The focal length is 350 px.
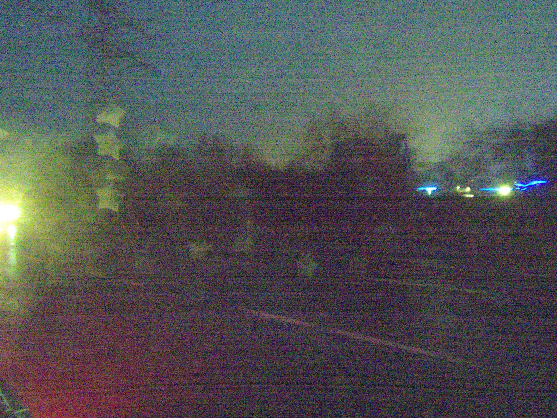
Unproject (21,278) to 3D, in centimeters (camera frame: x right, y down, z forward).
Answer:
(-607, 160, 805)

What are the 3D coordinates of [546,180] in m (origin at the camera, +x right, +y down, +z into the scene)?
(15.55, -1.58, 20.64)

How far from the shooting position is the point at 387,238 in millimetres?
18638

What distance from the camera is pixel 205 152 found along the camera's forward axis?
38.8m

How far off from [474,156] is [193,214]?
24.3 metres

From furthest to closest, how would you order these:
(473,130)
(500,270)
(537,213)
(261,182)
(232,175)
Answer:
1. (232,175)
2. (261,182)
3. (473,130)
4. (537,213)
5. (500,270)

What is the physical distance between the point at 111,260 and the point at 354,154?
1992 cm

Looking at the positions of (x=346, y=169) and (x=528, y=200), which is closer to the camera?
(x=528, y=200)

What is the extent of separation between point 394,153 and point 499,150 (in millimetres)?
6011

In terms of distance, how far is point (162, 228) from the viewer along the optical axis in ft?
114

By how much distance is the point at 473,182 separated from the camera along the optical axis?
20517 mm

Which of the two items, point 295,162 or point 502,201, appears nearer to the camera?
point 502,201

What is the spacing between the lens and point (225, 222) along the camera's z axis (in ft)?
101

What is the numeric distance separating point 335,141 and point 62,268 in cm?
2324

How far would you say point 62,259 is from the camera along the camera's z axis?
11.6m

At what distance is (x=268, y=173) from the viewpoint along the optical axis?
2924 cm

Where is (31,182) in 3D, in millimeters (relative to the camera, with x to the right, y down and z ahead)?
(-50736, -5279, 69958)

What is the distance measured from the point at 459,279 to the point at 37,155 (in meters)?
88.1

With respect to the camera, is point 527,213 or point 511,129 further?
point 511,129

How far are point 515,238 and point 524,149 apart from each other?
5.51m

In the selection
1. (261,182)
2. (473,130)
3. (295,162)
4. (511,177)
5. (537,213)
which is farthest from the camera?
(261,182)

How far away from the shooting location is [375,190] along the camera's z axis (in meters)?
24.0

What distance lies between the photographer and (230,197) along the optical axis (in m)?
32.6
